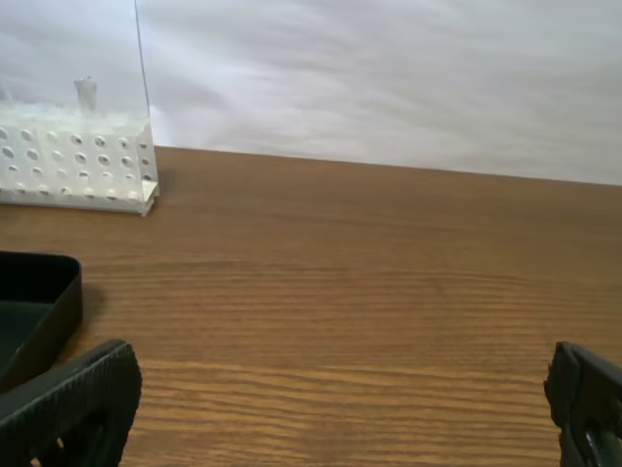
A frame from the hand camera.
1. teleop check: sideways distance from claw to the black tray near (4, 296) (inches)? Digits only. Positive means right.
-10.7
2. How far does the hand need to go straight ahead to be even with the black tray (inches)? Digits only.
6.2
